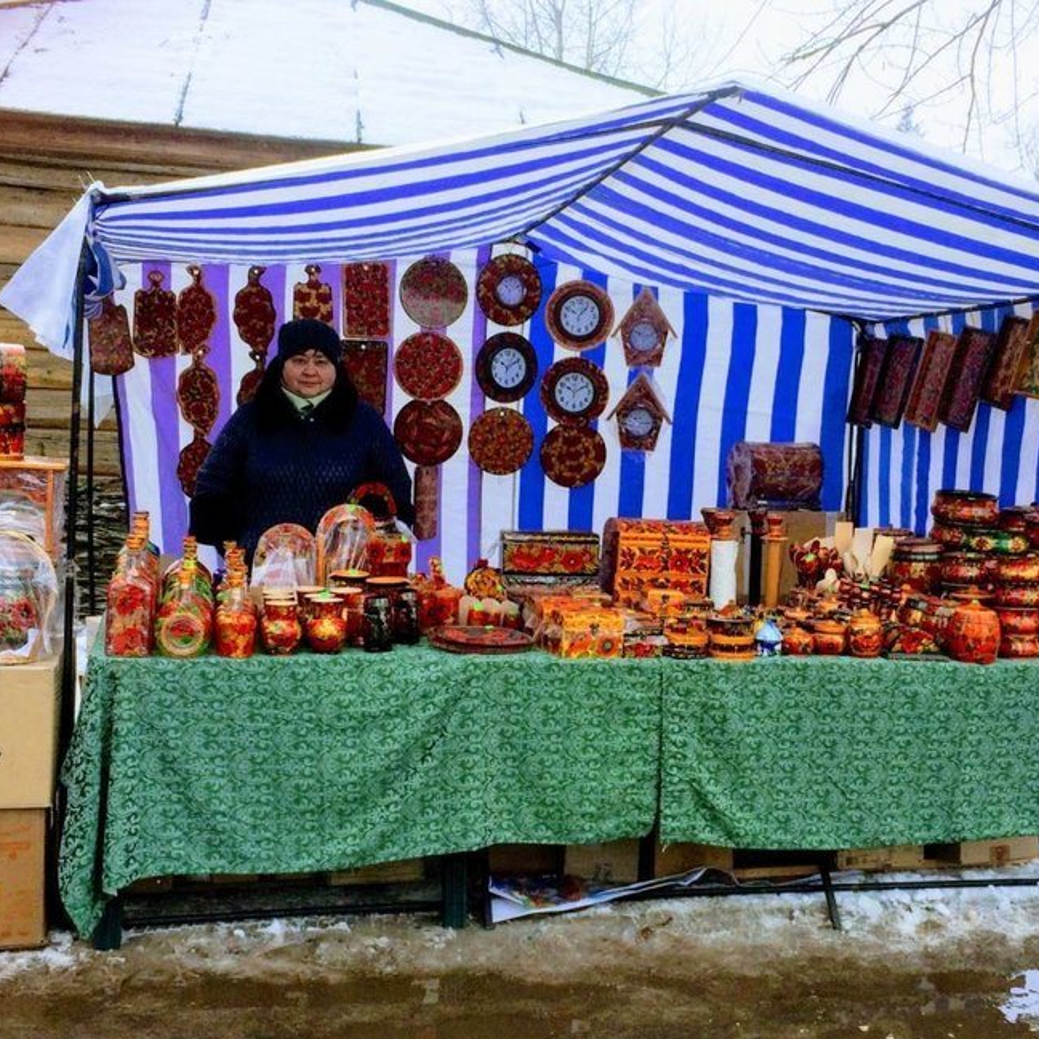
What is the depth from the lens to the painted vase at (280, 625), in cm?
311.7
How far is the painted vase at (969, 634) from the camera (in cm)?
350.4
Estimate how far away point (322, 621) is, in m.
3.166
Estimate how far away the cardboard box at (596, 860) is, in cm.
360.4
